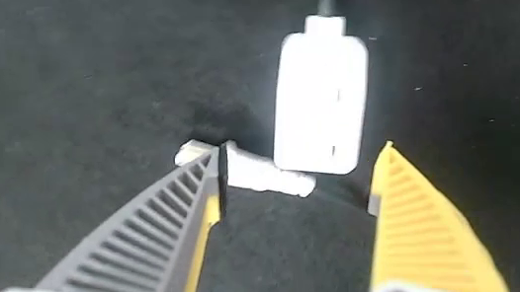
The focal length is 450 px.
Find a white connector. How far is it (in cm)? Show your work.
Pixel: (322, 74)
Endpoints: (314, 170), (328, 17)
Apparent size = √((328 - 314)² + (170 - 17)²) = 154 px
Actual size ≈ 5.0 cm
Depth = focal length × actual size / apparent size = 450 × 5.0 / 154 = 14.6 cm
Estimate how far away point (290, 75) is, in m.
0.142
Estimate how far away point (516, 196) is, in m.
0.188
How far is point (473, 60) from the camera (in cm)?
17.3
